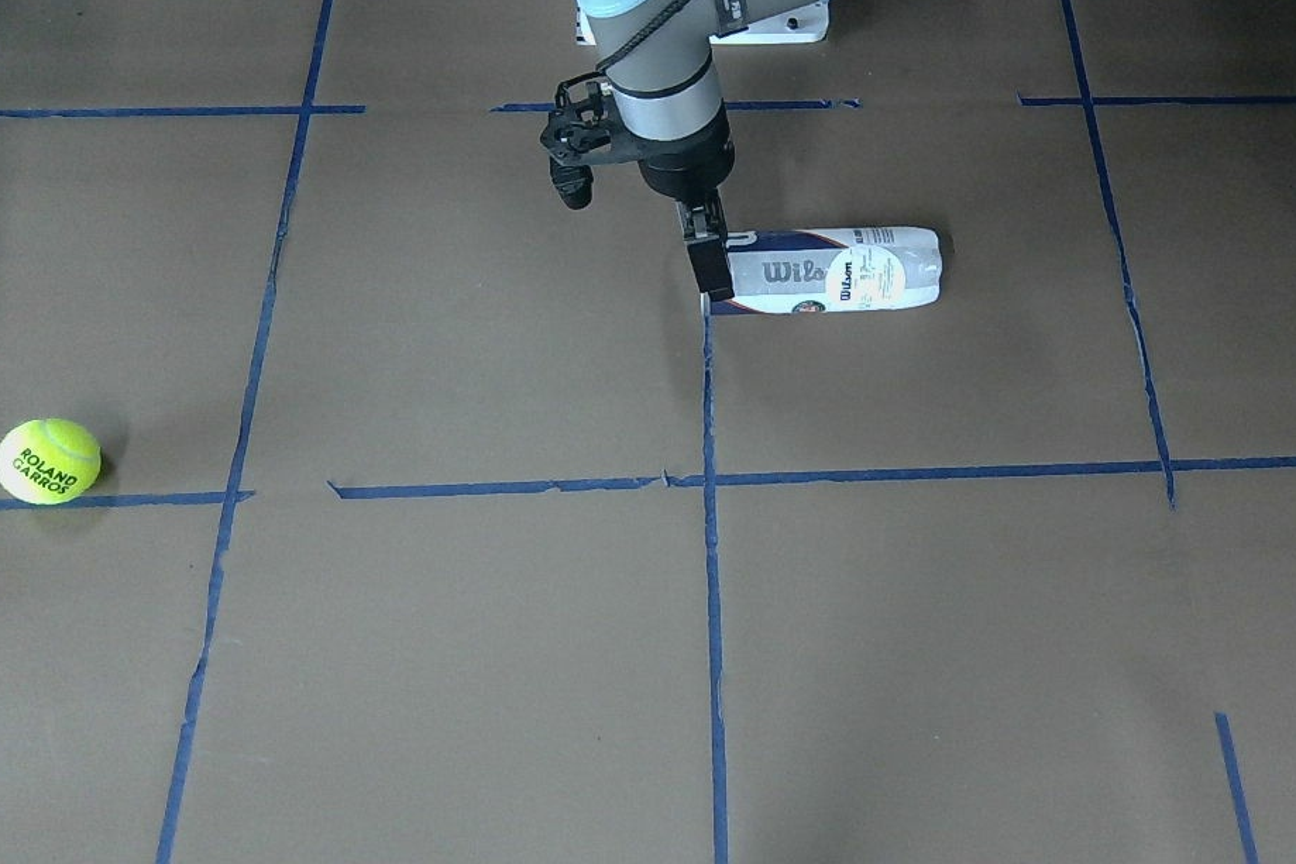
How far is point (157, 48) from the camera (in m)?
0.988
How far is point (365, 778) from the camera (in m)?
0.729
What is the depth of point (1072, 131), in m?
1.008
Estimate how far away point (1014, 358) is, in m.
0.890
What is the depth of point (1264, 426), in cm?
87.9
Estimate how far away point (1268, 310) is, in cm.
92.5
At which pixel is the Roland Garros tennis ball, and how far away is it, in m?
(51, 461), 0.759 m
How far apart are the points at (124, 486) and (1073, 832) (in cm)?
80.8
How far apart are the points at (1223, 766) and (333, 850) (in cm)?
67.0
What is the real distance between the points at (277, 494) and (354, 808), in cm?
26.0
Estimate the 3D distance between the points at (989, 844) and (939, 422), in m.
0.339
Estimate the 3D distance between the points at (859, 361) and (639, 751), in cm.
37.6
